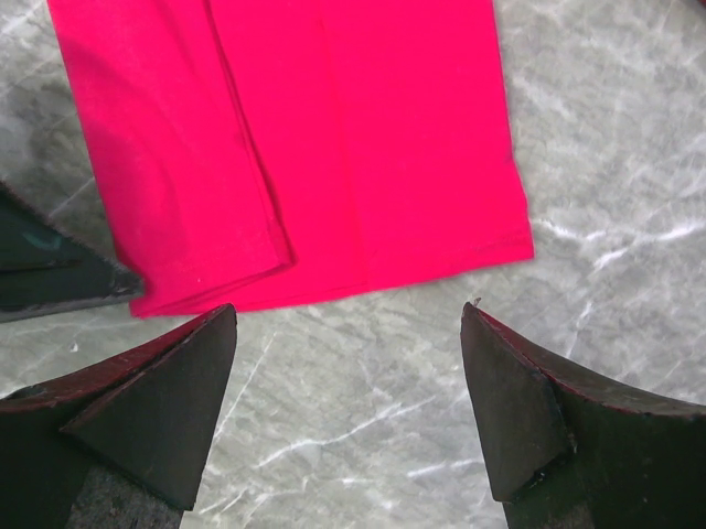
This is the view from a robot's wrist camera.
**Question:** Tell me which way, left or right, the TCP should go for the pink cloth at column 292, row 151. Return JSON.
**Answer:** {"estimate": "left"}

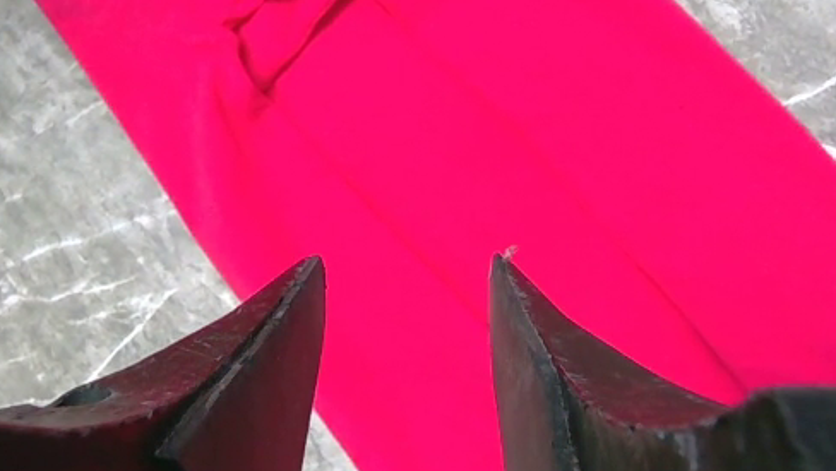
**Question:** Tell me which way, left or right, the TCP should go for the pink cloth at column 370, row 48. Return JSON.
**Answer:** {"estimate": "left"}

